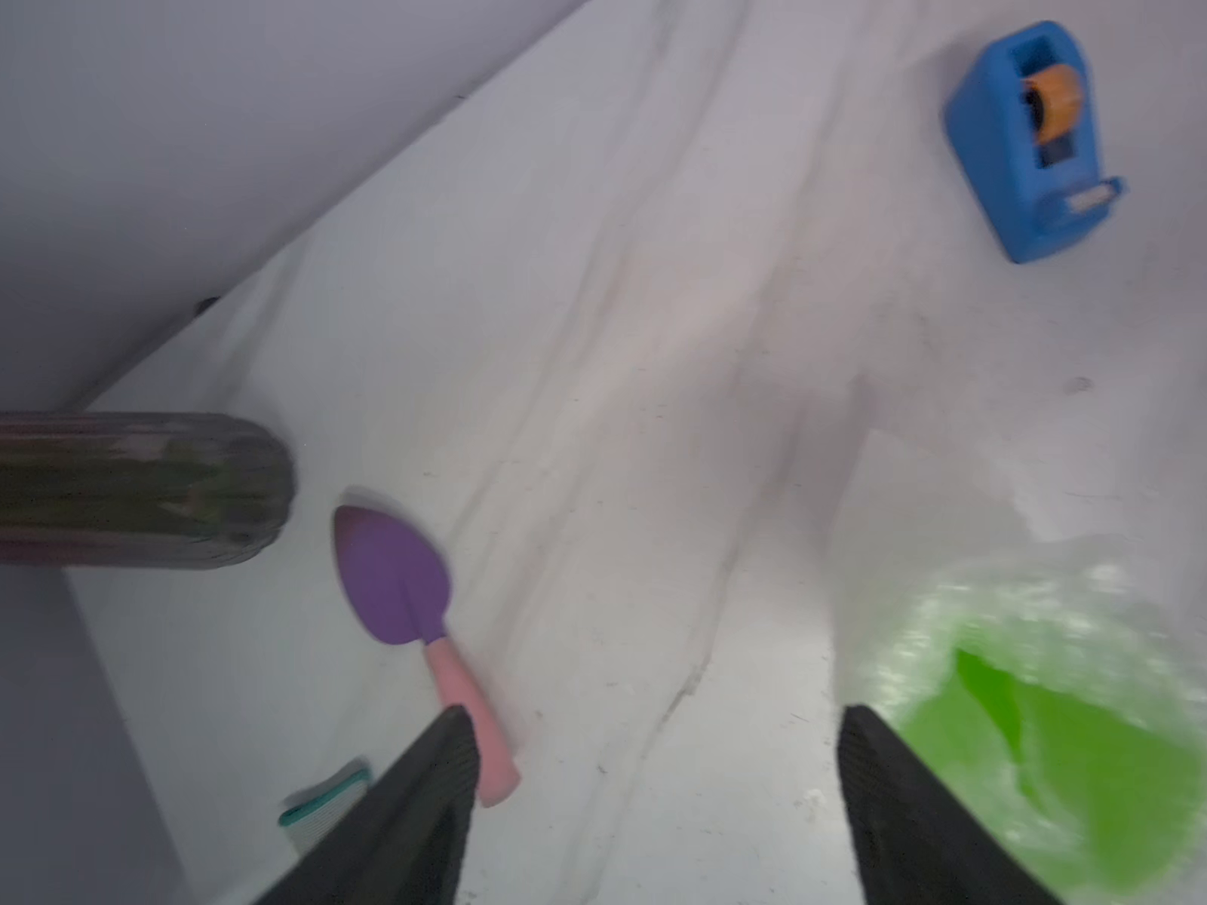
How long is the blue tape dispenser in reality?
12.1 cm
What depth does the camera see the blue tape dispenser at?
29.6 cm
